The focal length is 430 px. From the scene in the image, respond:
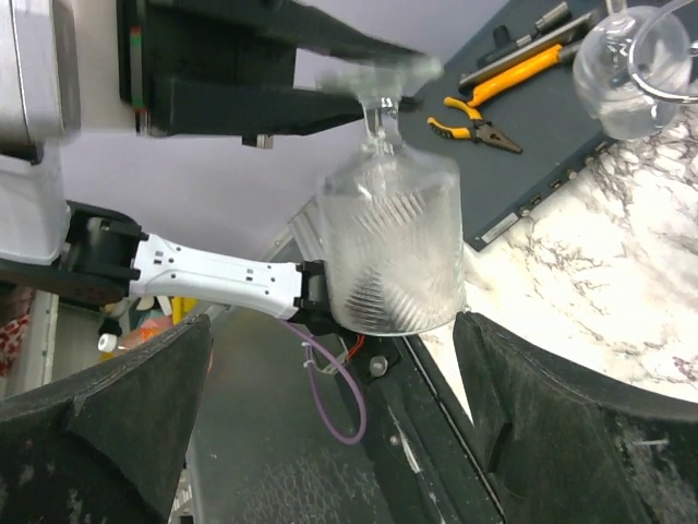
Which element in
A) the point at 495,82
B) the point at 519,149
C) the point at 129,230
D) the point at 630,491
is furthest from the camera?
the point at 495,82

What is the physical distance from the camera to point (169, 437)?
0.374 feet

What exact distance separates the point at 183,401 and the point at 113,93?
123 mm

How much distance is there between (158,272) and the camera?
1.552 feet

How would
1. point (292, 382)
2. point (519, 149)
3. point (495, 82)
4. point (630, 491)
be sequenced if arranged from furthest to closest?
point (292, 382) → point (495, 82) → point (519, 149) → point (630, 491)

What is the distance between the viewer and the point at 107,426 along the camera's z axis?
0.09 meters

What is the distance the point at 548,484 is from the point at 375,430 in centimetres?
52.6

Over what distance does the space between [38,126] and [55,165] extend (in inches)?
9.78

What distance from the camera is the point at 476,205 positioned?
0.55 m

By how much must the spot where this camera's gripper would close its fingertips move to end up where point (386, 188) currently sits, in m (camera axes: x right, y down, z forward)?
(0.021, -0.053, 0.038)

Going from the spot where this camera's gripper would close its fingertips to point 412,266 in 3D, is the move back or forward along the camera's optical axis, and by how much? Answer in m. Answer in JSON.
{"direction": "forward", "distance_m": 0.056}

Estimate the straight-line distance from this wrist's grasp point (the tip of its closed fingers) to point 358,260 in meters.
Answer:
0.07

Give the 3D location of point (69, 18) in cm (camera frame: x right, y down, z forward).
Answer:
(-9.6, -8.4, 14.4)

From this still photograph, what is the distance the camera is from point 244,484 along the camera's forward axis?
2.287 ft

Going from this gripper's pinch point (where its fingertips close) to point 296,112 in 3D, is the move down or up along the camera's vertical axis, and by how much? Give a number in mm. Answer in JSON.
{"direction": "up", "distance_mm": 88}

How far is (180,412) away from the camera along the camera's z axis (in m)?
0.12

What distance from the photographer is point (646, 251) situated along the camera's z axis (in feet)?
1.48

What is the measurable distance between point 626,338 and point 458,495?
0.25 m

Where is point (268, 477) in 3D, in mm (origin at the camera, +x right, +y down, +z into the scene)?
(-131, 334, 668)

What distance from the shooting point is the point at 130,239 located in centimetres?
46.5

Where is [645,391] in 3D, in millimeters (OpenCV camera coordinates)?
(54, 23, 78)

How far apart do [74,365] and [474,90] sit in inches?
97.28

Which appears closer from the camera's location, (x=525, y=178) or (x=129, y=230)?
(x=129, y=230)

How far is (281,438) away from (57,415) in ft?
2.17

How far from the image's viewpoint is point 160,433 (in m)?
0.11

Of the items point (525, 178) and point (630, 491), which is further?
point (525, 178)

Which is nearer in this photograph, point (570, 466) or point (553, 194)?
point (570, 466)
